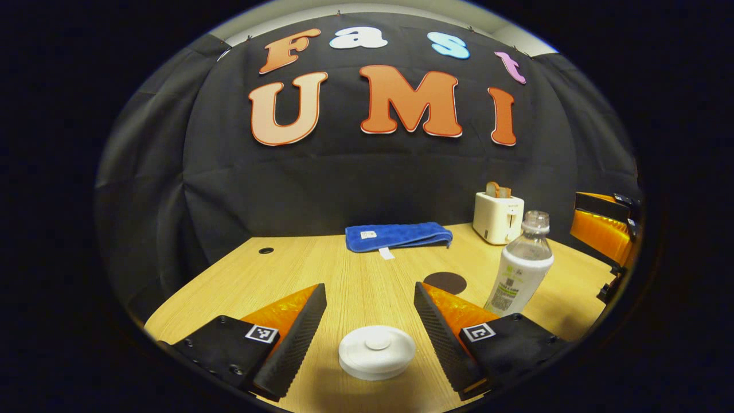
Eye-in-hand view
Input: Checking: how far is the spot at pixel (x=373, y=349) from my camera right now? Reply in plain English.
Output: The spot at pixel (x=373, y=349) sits 13.9 cm from the camera.
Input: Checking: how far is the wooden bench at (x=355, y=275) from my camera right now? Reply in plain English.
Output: The wooden bench at (x=355, y=275) sits 41.0 cm from the camera.
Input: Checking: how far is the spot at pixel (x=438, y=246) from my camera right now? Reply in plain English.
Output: The spot at pixel (x=438, y=246) sits 52.7 cm from the camera.
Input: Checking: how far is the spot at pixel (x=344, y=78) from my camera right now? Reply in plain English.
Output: The spot at pixel (x=344, y=78) sits 50.4 cm from the camera.
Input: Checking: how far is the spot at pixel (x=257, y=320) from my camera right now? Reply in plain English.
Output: The spot at pixel (x=257, y=320) sits 7.5 cm from the camera.
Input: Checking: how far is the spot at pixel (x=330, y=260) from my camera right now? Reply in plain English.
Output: The spot at pixel (x=330, y=260) sits 49.8 cm from the camera.
